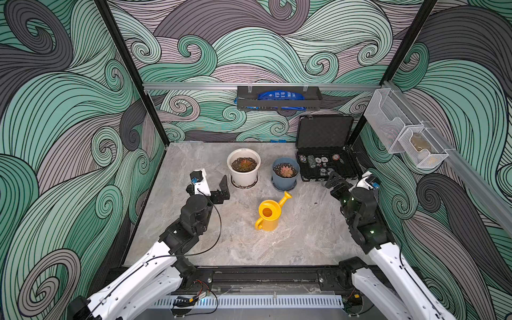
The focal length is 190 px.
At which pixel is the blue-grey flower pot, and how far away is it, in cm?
(286, 184), 96.8 cm
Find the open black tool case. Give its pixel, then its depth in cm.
(322, 140), 112.3 cm
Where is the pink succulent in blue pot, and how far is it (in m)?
(286, 171), 0.958 m
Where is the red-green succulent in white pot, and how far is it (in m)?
(242, 164), 0.979 m
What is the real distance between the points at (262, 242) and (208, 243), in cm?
23.3
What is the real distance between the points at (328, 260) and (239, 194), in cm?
48.8
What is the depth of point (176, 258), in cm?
51.7
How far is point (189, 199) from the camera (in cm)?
53.2
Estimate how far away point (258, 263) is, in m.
0.792
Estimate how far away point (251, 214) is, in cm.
93.3
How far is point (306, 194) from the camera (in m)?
1.003
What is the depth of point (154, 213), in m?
0.927
